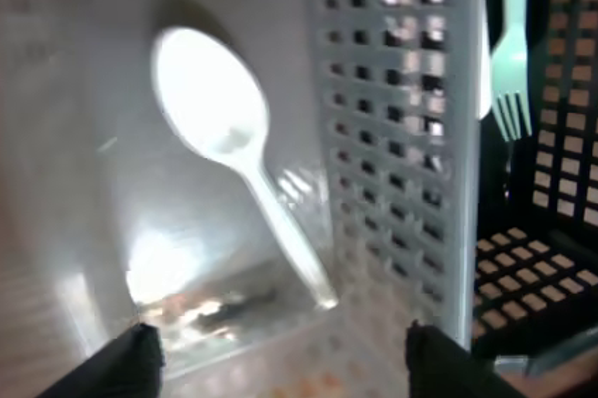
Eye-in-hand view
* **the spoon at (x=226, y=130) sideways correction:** left by 22 millimeters
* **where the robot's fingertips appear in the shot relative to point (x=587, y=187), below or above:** below
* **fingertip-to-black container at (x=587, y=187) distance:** 217 millimeters
